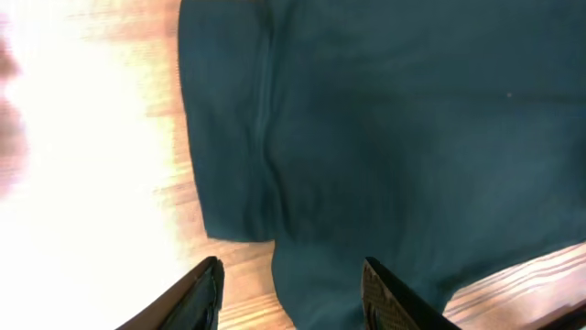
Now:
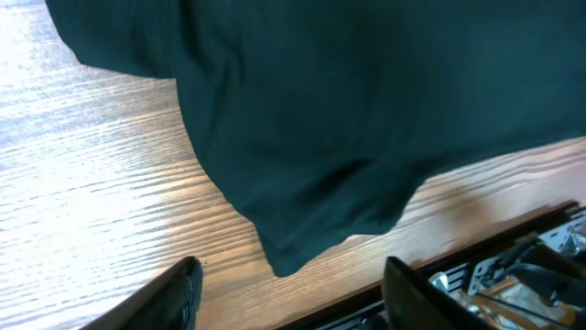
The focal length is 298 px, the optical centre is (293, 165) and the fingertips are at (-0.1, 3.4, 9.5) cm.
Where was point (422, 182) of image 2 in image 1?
[450, 296]
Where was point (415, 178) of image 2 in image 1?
[444, 293]
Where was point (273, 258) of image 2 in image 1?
out of view
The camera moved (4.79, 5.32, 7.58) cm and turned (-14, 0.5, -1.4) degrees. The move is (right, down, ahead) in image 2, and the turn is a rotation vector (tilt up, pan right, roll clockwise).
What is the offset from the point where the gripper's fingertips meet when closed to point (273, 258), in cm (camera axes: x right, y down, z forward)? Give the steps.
Match in image 1: out of view, so can't triangulate
Estimated depth ≈ 26.8 cm
Right of the camera = (x - centre x) × depth / focal length = (273 - 293) × 26.8 / 298 = -1.8 cm
Down from the camera = (y - centre y) × depth / focal length = (258 - 165) × 26.8 / 298 = 8.4 cm
Offset = (right, down, depth) - fingertips = (-1.8, 8.4, 26.8) - (-0.1, 3.4, 9.5) = (-1.7, 5.0, 17.3) cm
Would the fingertips close on that exact spot? no
